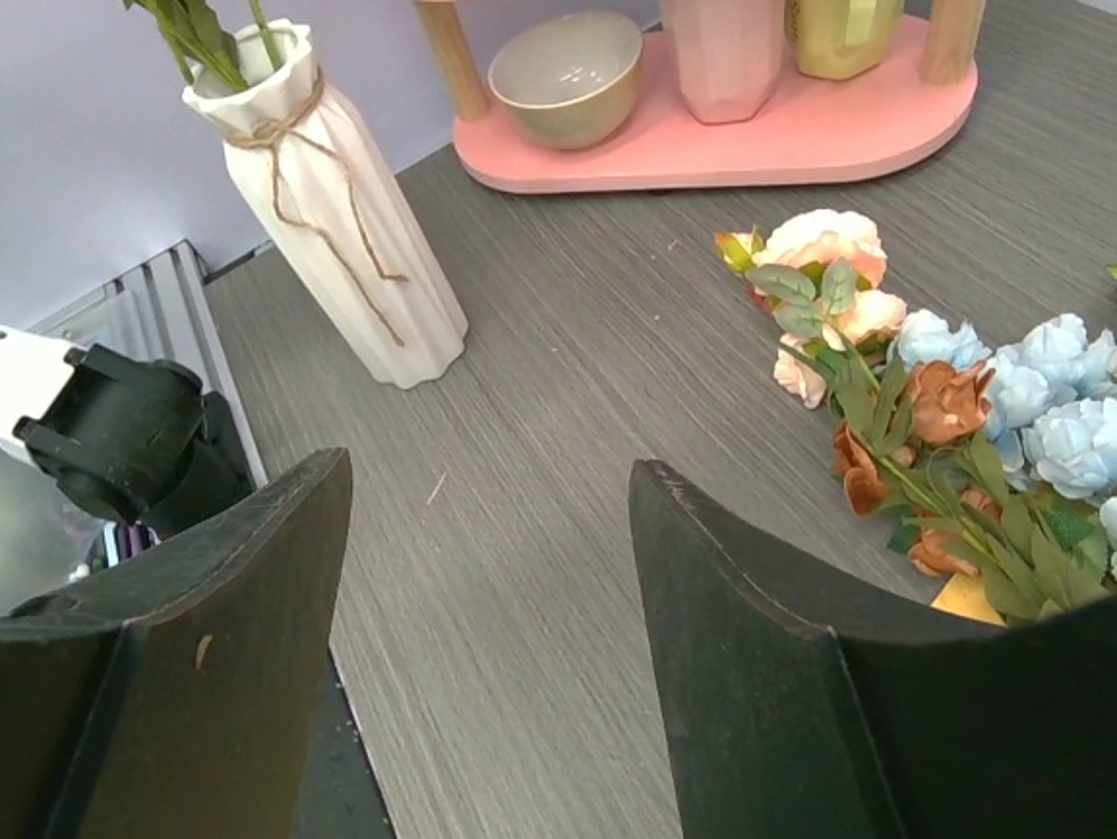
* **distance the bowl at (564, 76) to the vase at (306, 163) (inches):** 11.1
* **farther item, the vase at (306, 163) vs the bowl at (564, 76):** bowl
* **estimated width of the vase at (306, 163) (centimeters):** 7.5
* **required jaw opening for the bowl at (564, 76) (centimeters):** 10.6
